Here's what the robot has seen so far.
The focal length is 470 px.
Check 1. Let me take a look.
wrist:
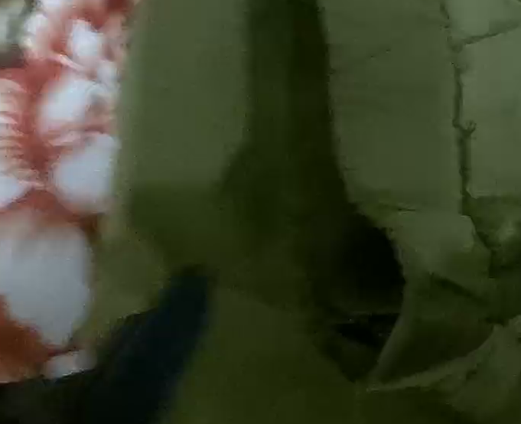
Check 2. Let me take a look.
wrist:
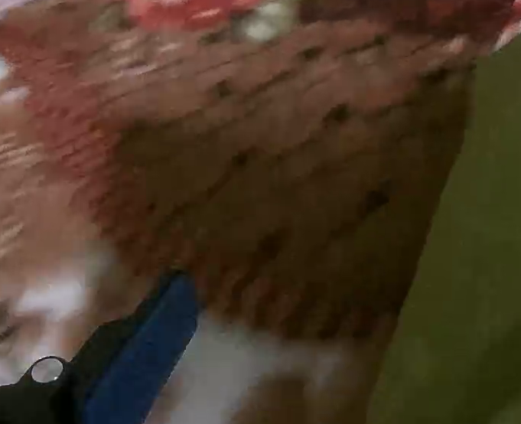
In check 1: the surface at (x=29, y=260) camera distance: 16.7 centimetres
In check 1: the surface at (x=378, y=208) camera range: 11.5 centimetres
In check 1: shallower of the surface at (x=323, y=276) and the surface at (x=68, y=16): the surface at (x=323, y=276)
